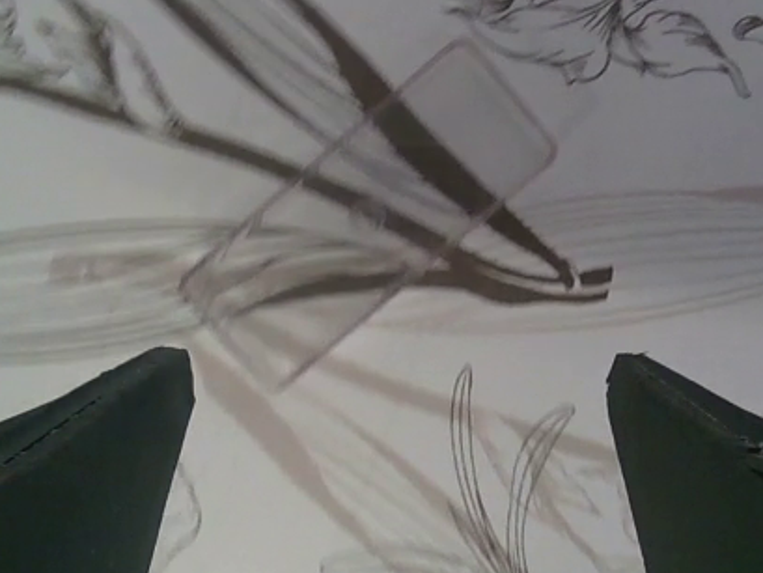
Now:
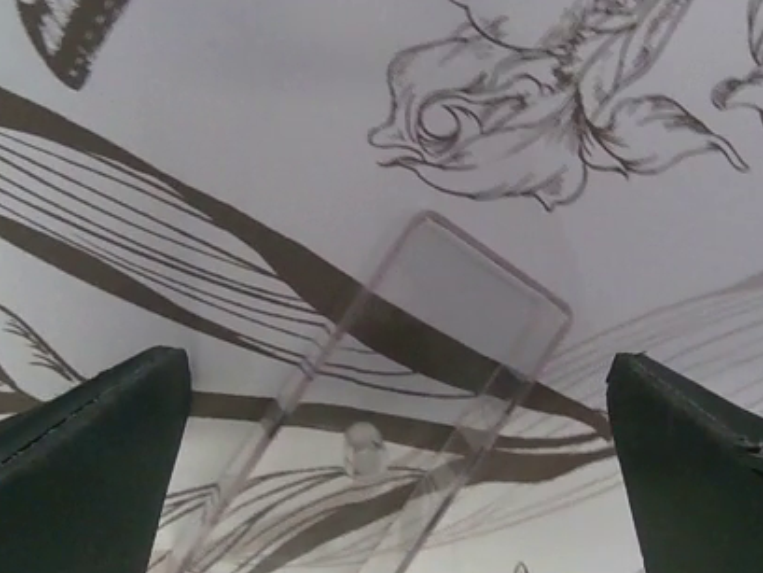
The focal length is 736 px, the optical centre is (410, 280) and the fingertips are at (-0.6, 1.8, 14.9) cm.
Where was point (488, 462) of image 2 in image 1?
[464, 273]
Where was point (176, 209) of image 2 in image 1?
[281, 2]
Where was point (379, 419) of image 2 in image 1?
[381, 207]
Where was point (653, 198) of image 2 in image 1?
[660, 98]
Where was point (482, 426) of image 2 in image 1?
[467, 243]
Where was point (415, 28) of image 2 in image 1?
out of view
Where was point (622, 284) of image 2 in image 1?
[612, 161]
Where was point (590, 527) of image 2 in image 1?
[531, 357]
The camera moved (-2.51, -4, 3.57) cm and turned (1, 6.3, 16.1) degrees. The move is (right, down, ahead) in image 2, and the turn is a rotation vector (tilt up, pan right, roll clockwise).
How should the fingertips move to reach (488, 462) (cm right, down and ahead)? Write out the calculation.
In image 1: (464, 273)
Lens distortion: small
Without the rotation = (464, 273) rotated by (-1, -6.3, -16.1) degrees = (382, 282)
Shift in y = 282 − 462 = -180 px
Pixels from centre = 282 − 280 = 2 px
Depth = (focal length × move down − pixels from centre × move ahead) ÷ shift = (736 × (-4) − 2 × 3.57) ÷ (-180) = (-2944 − 7.14) ÷ (-180) = -2951.14 ÷ (-180) = 16.4 cm
Right of the camera = (x − centre x) × depth ÷ focal length = (488 − 410) × 16.4 ÷ 736 = 1.7 cm
Down from the camera = (y − centre y) × depth ÷ focal length = (462 − 280) × 16.4 ÷ 736 = 4.1 cm
Offset = (right, down, depth) − fingertips = (1.7, 4.1, 16.4) − (-0.6, 1.8, 14.9) = (2.3, 2.3, 1.5) cm
Would the fingertips close on that exact spot? no
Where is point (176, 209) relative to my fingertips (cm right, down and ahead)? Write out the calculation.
In image 1: (281, 2)
Lens distortion: small
Without the rotation = (281, 2) rotated by (-1, -6.3, -16.1) degrees = (125, 67)
Shift in y = 67 − 209 = -142 px
Pixels from centre = 67 − 280 = -213 px
Depth = (focal length × move down − pixels from centre × move ahead) ÷ shift = (736 × (-4) − (-213) × 3.57) ÷ (-142) = (-2944 − (-760.41)) ÷ (-142) = -2183.59 ÷ (-142) = 15.4 cm
Right of the camera = (x − centre x) × depth ÷ focal length = (176 − 410) × 15.4 ÷ 736 = -4.9 cm
Down from the camera = (y − centre y) × depth ÷ focal length = (209 − 280) × 15.4 ÷ 736 = -1.5 cm
Offset = (right, down, depth) − fingertips = (-4.9, -1.5, 15.4) − (-0.6, 1.8, 14.9) = (-4.3, -3.3, 0.5) cm
Would the fingertips close on that exact spot? no
